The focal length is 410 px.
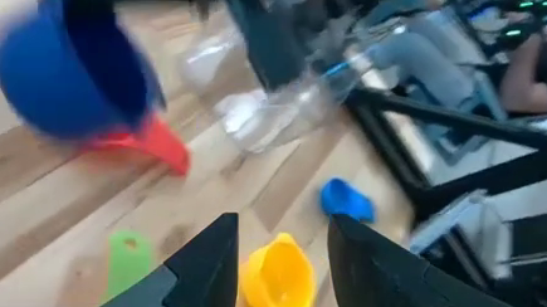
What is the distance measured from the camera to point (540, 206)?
10.859 ft

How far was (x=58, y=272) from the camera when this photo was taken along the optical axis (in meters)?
0.29

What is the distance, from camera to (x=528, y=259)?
9.098 ft

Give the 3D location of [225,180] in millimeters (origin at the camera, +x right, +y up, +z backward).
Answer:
(-52, -29, -437)

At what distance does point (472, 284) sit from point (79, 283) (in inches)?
26.74

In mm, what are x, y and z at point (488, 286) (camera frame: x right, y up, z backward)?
(389, -241, -751)

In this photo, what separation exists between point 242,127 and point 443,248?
0.46 metres

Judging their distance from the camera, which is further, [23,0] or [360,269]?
[23,0]

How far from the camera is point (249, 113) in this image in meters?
0.50

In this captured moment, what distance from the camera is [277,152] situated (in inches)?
20.32

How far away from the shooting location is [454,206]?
0.66m

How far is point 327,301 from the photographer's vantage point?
0.47 m

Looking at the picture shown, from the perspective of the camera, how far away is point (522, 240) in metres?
2.96

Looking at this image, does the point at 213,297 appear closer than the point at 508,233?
Yes

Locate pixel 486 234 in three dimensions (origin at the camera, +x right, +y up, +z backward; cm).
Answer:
(163.0, -62.6, -319.6)

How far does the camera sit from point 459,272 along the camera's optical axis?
734mm

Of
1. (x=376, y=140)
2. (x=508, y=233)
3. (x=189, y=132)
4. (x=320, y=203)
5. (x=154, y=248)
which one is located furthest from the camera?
(x=508, y=233)

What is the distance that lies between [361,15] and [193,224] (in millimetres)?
392

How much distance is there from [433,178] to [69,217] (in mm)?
608

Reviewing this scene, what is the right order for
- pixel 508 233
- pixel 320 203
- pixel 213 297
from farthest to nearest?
pixel 508 233
pixel 320 203
pixel 213 297

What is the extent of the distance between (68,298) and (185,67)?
273 mm

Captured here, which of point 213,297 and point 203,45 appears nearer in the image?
point 213,297

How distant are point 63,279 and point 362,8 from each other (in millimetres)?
504
